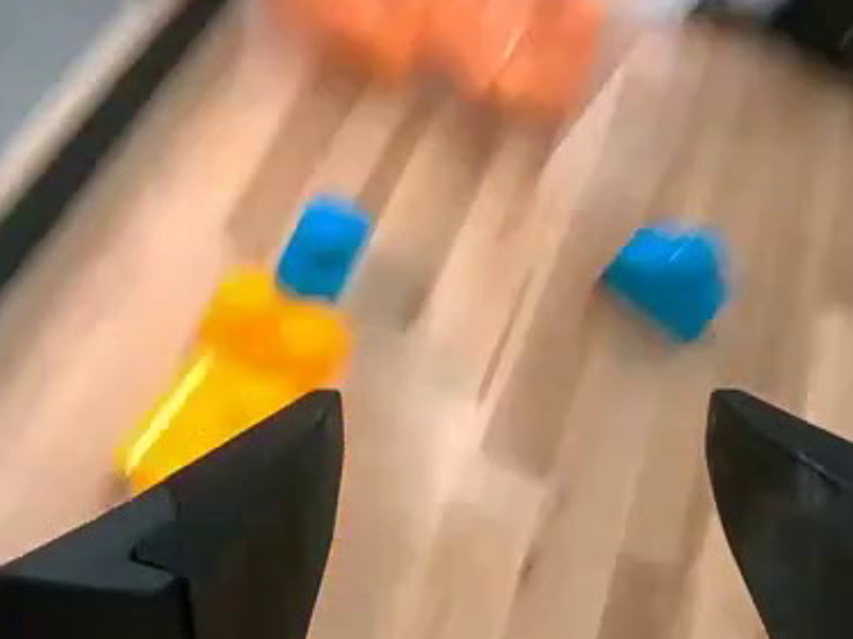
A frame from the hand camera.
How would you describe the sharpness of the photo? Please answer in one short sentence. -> The photo is noticeably blurred, especially towards the top.
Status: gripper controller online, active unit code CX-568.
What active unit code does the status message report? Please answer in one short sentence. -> The reported active unit code is CX-568.
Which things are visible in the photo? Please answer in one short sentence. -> The photo shows two blue objects, a yellow object, a blurred orange item and two dark gripper fingers over a wooden surface.
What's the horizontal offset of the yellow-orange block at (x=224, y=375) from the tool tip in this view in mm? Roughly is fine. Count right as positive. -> -112
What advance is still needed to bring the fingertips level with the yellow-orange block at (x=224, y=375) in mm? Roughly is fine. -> 184
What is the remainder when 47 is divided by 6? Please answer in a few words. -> The remainder is 5.
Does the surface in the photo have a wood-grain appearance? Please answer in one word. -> Yes
